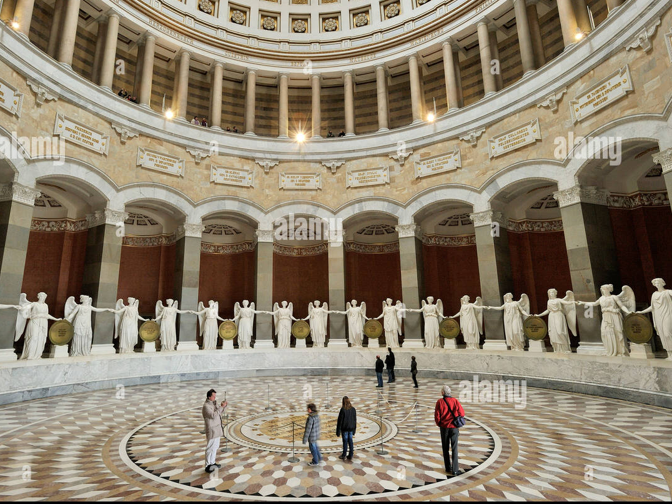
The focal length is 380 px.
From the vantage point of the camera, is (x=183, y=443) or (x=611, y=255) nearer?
(x=183, y=443)

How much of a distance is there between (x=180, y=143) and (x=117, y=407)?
1040 cm

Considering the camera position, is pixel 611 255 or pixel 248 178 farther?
pixel 248 178

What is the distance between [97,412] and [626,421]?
9.28 metres

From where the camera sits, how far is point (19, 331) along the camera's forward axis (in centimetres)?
959

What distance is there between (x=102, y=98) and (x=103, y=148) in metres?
1.84

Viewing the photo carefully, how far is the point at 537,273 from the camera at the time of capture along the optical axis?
15.3 meters

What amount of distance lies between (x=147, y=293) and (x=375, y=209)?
33.6 feet

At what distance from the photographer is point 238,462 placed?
4.59 m

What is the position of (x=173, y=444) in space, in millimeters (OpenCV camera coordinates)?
(-2320, 2739, 5205)

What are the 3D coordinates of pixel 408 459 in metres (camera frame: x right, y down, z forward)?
(0.89, 2.59, 4.75)

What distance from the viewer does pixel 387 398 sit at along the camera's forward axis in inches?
339

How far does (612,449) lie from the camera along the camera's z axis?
5109 mm

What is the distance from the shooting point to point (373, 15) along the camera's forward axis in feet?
60.5

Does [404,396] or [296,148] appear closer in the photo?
[404,396]

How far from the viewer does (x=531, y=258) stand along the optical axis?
15.3m

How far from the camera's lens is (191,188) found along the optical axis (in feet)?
47.6

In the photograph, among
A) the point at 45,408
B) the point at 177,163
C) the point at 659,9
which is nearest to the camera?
the point at 45,408

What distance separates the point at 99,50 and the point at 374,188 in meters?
12.0

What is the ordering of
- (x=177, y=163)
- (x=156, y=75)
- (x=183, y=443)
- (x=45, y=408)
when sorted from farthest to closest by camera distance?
(x=156, y=75), (x=177, y=163), (x=45, y=408), (x=183, y=443)

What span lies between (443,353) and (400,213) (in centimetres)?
588

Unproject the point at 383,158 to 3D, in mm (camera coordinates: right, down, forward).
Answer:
(1932, -3918, 16248)

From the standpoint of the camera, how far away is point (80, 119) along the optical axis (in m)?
11.9
